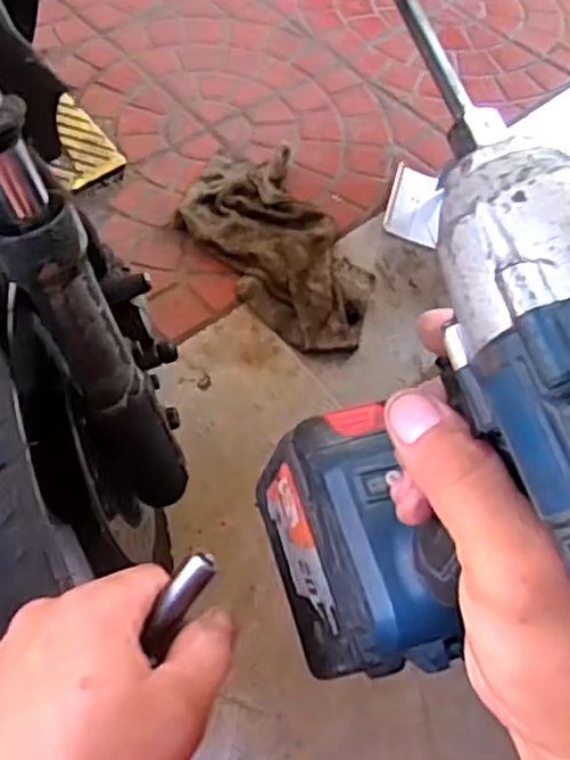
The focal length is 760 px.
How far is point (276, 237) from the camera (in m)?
0.848
